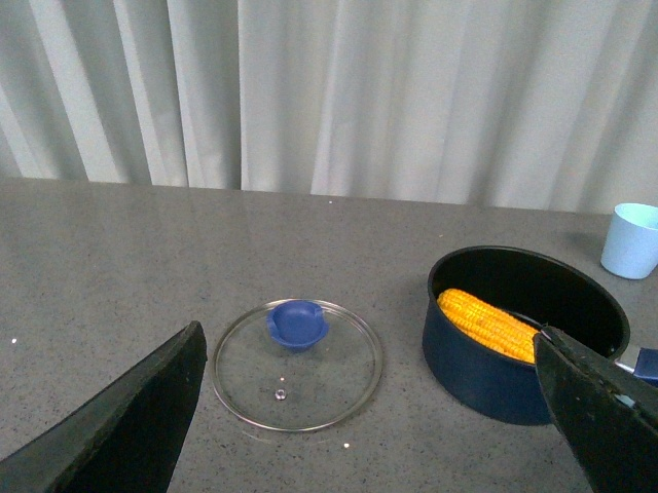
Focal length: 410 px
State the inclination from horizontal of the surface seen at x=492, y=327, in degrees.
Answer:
5 degrees
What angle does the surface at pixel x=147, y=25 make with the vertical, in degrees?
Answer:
2 degrees
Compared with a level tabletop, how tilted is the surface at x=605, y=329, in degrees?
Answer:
84 degrees
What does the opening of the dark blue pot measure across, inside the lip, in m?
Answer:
0.154 metres
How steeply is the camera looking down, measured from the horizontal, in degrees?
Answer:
31 degrees
